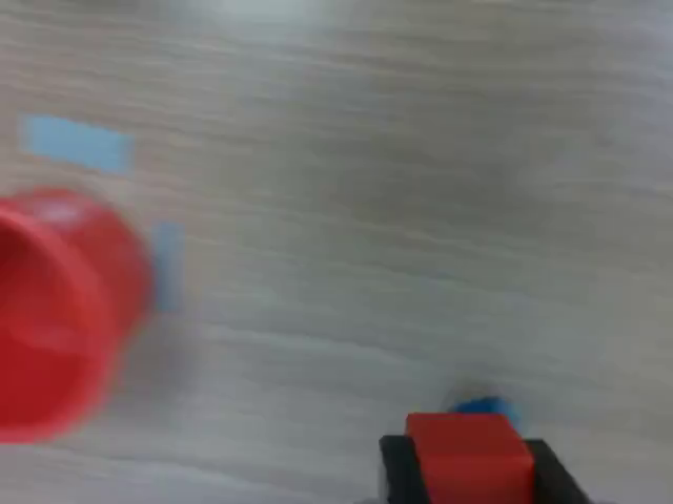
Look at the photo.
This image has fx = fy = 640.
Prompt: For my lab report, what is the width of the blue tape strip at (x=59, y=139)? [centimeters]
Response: roughly 1.8 cm

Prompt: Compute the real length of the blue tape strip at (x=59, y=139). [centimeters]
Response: roughly 4.8 cm

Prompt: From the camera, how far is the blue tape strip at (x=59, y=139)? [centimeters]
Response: roughly 28.6 cm

